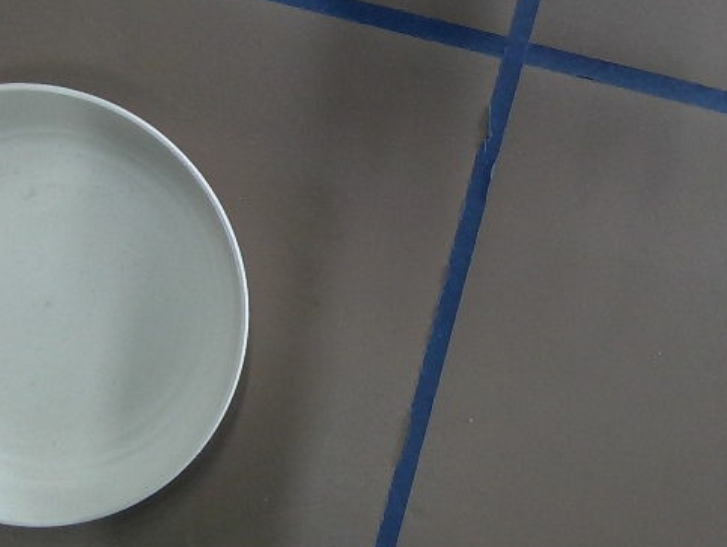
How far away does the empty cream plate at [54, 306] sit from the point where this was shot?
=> ~34.5 centimetres
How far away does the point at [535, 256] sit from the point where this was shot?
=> ~32.8 centimetres
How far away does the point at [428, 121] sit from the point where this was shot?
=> ~32.3 centimetres
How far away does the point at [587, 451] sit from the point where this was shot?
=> ~33.9 centimetres
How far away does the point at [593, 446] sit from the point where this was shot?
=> ~33.9 centimetres
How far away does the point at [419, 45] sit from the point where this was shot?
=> ~31.9 centimetres
